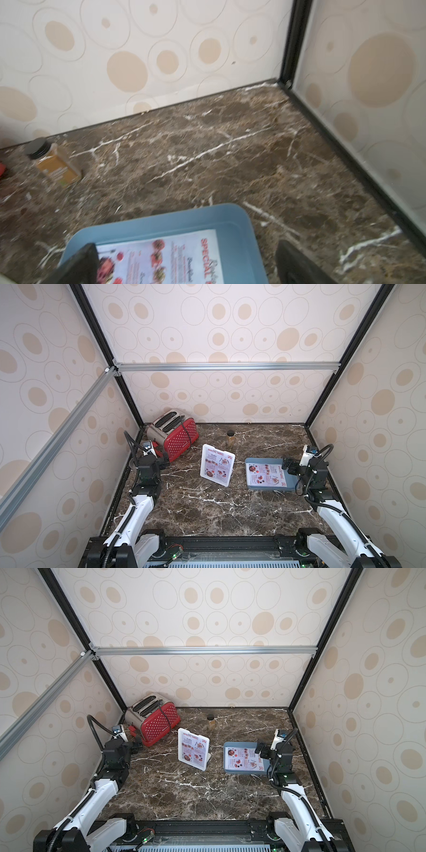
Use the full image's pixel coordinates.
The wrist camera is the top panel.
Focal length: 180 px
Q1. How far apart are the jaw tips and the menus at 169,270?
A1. 19.3 cm in a straight line.

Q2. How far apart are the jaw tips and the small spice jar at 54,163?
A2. 36.2 cm in a straight line.

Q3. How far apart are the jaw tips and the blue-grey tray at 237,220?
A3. 19.5 cm in a straight line.

